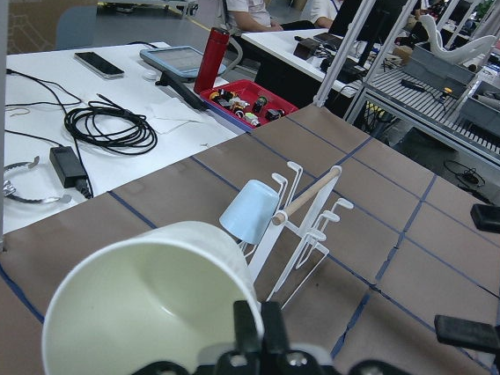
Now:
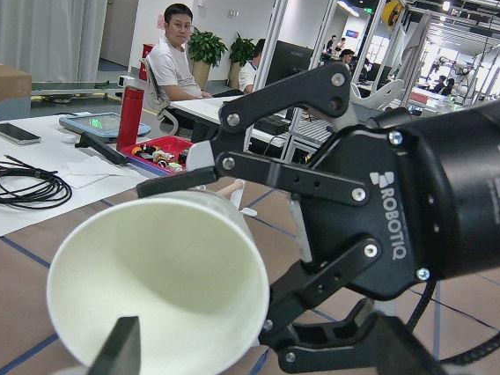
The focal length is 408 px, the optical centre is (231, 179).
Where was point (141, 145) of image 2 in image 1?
[219, 90]
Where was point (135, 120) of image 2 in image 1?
[215, 63]
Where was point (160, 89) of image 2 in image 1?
[229, 14]
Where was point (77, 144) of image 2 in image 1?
[157, 82]
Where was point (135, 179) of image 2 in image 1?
[212, 126]
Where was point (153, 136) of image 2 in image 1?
[228, 77]
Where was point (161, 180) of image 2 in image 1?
moved
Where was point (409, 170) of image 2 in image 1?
moved
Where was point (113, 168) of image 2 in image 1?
[192, 113]
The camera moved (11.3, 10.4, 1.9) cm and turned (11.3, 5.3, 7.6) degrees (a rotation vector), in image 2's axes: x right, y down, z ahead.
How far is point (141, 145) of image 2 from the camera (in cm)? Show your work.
In image 1: (219, 90)
Lens distortion: small
Corrected for the turn = (219, 90) rotated by (-11.3, -5.3, -7.6) degrees = (175, 176)
Disparity in x = 175 - 141 = 34 px
Pixels from centre = 175 - 231 = -56 px
Depth = (focal length · move right - pixels from centre · move ahead) / disparity = (408 · 11.3 - (-56) · 1.9) / 34 = (4610.4 - (-106.4)) / 34 = 4716.8 / 34 = 138.7 cm
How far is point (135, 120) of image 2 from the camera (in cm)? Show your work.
In image 1: (215, 63)
Lens distortion: small
Corrected for the turn = (215, 63) rotated by (-11.3, -5.3, -7.6) degrees = (169, 151)
Disparity in x = 169 - 135 = 34 px
Pixels from centre = 169 - 231 = -62 px
Depth = (focal length · move right - pixels from centre · move ahead) / disparity = (408 · 11.3 - (-62) · 1.9) / 34 = (4610.4 - (-117.8)) / 34 = 4728.2 / 34 = 139.1 cm
